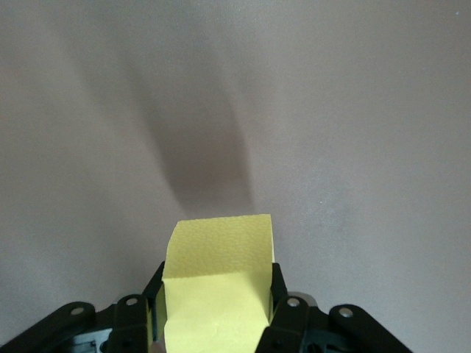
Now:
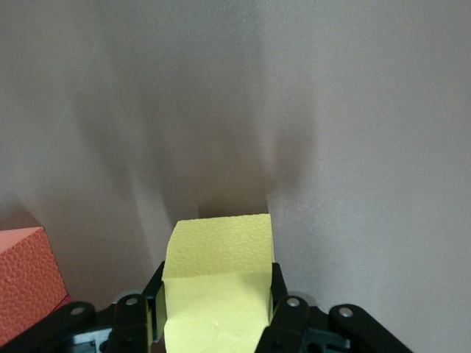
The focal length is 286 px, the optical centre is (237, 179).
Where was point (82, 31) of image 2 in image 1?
[94, 254]
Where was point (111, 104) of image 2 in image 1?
[120, 284]
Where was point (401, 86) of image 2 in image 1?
[278, 248]
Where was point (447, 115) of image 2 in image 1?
[310, 257]
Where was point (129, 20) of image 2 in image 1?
[118, 245]
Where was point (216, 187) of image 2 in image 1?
hidden
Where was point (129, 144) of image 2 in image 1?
hidden
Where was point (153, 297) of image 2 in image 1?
on the gripper
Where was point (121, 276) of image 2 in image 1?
out of view
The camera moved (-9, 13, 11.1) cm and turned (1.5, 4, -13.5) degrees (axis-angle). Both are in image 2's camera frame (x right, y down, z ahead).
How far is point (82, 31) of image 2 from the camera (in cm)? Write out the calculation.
In image 1: (94, 254)
Lens distortion: small
With the camera's turn undone = (94, 254) rotated by (-1.5, -4, 13.5) degrees = (52, 226)
Disparity in y = 226 − 31 = 195 px
Pixels from centre = 226 − 179 = 47 px
Depth = (focal length × move down − pixels from centre × move ahead) / disparity = (286 × 13 − 47 × 11.1) / 195 = (3718 − 521.7) / 195 = 3196.3 / 195 = 16.4 cm
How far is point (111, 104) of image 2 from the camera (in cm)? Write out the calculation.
In image 1: (120, 284)
Lens distortion: small
With the camera's turn undone = (120, 284) rotated by (-1.5, -4, 13.5) degrees = (71, 262)
Disparity in y = 262 − 104 = 158 px
Pixels from centre = 262 − 179 = 83 px
Depth = (focal length × move down − pixels from centre × move ahead) / disparity = (286 × 13 − 83 × 11.1) / 158 = (3718 − 921.3) / 158 = 2796.7 / 158 = 17.7 cm
